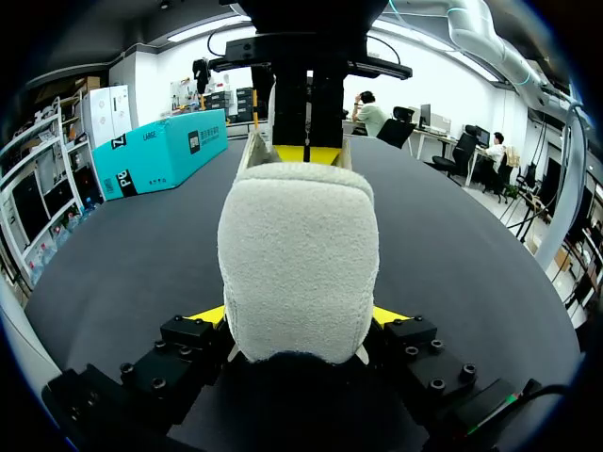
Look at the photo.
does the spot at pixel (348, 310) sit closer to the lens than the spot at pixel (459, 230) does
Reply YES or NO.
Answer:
YES
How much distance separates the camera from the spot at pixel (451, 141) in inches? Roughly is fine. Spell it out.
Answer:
Eighty-nine inches
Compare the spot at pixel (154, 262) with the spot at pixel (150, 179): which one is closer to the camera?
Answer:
The spot at pixel (154, 262)
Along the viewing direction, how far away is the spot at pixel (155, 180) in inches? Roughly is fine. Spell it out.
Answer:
Fourteen inches
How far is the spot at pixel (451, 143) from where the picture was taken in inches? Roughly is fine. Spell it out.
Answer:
Ninety-one inches
